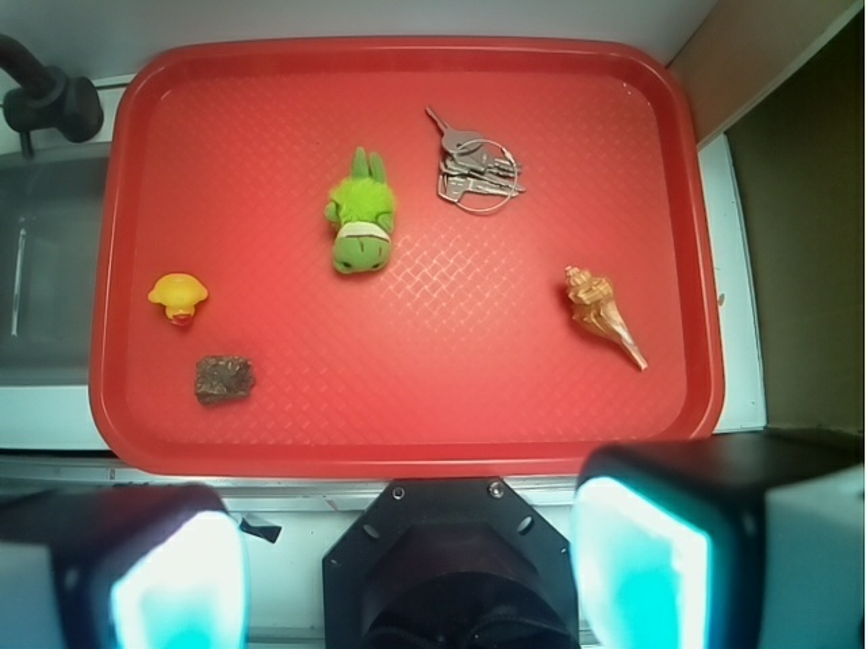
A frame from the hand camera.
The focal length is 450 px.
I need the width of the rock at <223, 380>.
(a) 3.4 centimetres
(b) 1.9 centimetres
(a) 3.4 centimetres

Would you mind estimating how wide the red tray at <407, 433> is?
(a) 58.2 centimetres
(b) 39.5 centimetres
(b) 39.5 centimetres

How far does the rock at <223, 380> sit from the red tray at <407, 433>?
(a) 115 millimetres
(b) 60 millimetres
(a) 115 millimetres

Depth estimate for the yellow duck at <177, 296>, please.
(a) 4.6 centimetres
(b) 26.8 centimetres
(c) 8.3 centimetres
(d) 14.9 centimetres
(b) 26.8 centimetres

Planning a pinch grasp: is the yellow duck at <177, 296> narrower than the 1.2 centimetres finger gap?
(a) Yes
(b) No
(b) No

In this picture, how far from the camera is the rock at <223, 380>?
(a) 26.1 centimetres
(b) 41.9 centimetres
(a) 26.1 centimetres

